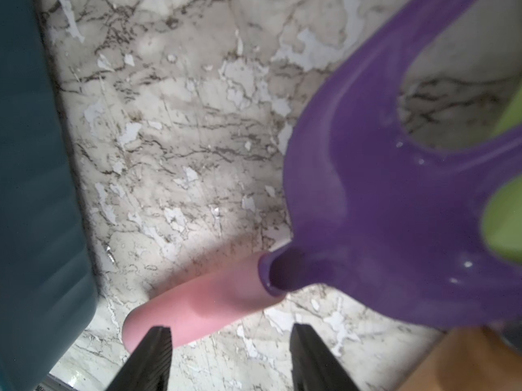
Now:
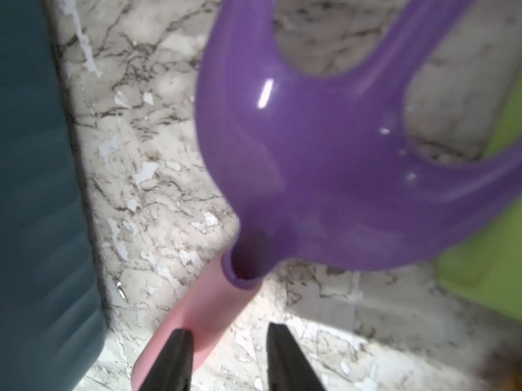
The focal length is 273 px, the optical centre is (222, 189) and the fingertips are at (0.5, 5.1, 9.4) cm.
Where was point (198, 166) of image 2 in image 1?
[178, 123]
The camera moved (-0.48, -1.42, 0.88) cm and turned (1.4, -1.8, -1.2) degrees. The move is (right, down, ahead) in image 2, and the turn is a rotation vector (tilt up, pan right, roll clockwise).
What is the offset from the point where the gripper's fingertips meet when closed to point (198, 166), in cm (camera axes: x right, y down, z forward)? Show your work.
Same point in image 1: (178, 123)
Lens distortion: small, but non-square pixels can throw off triangulation
Depth by eye ≈ 9.9 cm
Right of the camera = (x - centre x) * depth / focal length = (198 - 222) * 9.9 / 273 = -0.9 cm
Down from the camera = (y - centre y) * depth / focal length = (166 - 189) * 9.9 / 273 = -0.8 cm
Offset = (right, down, depth) - fingertips = (-0.9, -0.8, 9.9) - (0.5, 5.1, 9.4) = (-1.4, -5.9, 0.5) cm
Between the fingers? no
